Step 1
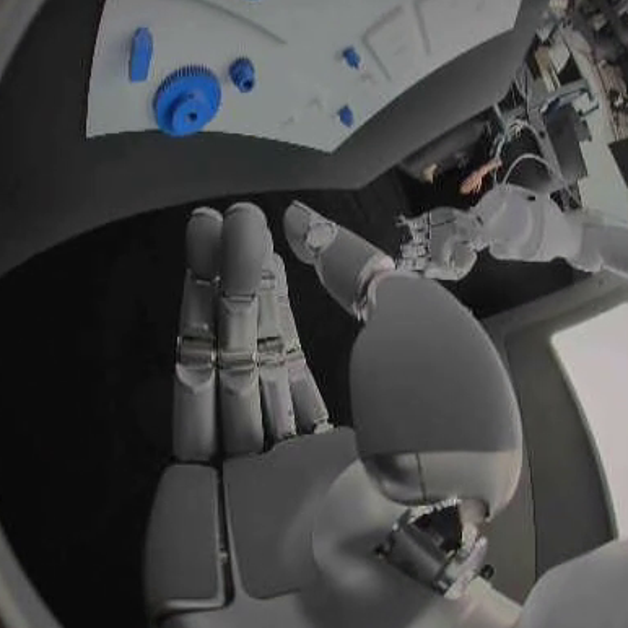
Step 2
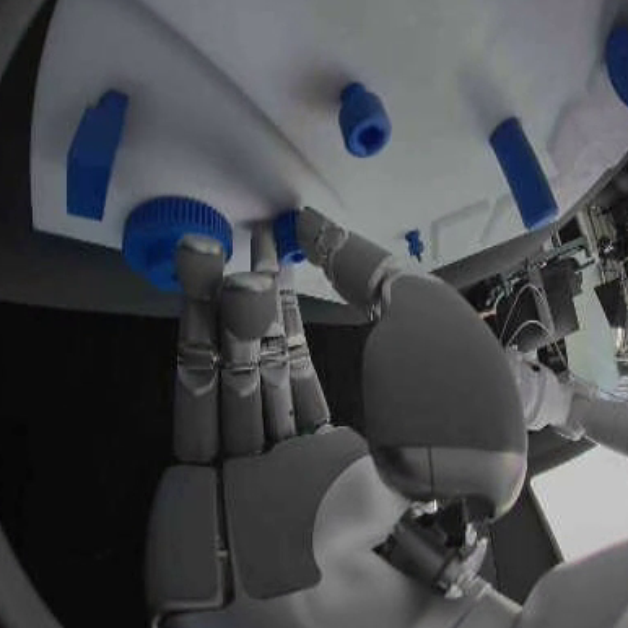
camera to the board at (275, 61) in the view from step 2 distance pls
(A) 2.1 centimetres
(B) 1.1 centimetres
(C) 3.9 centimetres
C

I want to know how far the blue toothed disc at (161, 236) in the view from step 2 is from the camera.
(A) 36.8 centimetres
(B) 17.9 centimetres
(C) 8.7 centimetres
C

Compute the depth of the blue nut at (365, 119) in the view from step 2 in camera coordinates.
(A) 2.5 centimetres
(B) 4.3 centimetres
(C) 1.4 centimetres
B

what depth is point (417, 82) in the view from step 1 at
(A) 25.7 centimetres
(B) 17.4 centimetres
A

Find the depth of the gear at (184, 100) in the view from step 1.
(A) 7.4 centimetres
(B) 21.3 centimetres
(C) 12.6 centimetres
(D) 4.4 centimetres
C

